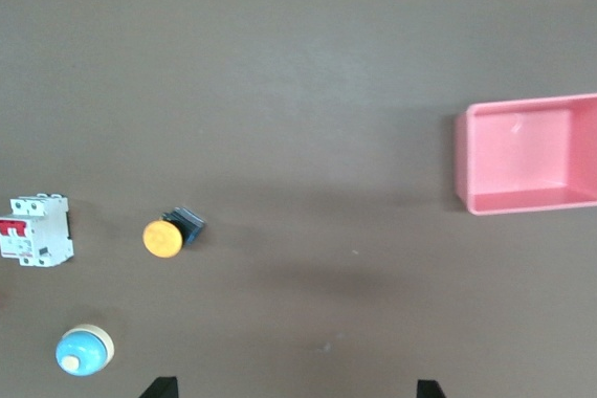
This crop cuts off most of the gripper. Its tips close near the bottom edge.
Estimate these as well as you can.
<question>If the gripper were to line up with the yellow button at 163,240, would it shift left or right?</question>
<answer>Left.</answer>
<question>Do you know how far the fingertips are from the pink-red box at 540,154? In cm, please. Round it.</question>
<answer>Roughly 42 cm.</answer>
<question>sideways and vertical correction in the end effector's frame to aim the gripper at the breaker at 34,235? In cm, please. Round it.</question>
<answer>31 cm to the left; 4 cm up.</answer>
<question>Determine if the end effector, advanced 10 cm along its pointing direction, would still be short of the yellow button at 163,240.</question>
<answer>Yep.</answer>
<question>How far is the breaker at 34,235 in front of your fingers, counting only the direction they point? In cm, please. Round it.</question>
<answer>Roughly 28 cm.</answer>
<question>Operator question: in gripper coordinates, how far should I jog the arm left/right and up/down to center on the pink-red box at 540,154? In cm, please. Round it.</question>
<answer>26 cm to the right; 13 cm up.</answer>
